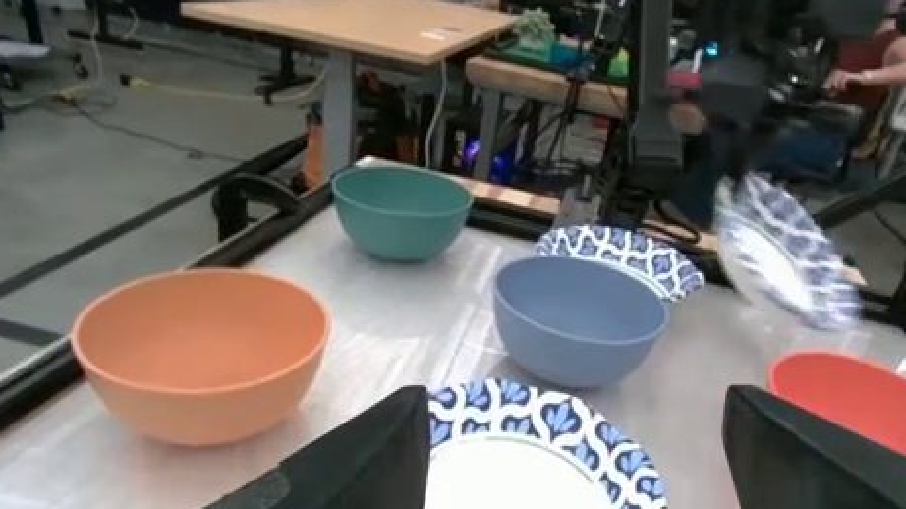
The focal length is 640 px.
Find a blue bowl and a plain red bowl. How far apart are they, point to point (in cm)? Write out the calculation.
Blue bowl: pixel (580, 313), depth: about 58.0 cm
Plain red bowl: pixel (848, 390), depth: about 52.8 cm
Offset across the image: about 22.8 cm
Depth offset = 58.0 - 52.8 = 5.2 cm
Distance = sqrt(offset across the image^2 + depth offset^2) = sqrt(22.8^2 + 5.2^2) = 23.4 cm
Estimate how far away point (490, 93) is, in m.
2.05
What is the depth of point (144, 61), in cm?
415.0
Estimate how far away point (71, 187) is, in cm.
250.3
